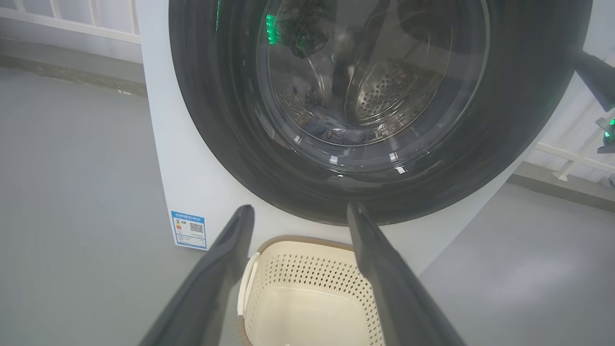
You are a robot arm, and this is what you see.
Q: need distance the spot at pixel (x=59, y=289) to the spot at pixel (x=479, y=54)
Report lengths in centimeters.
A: 80.9
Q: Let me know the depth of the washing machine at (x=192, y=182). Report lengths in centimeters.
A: 43.3
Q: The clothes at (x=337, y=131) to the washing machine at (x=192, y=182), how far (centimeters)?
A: 28.1
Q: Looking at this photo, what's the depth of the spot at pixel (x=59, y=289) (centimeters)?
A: 42.8
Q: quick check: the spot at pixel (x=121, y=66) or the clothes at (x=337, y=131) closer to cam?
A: clothes at (x=337, y=131)
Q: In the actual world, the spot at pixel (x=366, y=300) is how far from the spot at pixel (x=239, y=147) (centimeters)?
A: 44.8
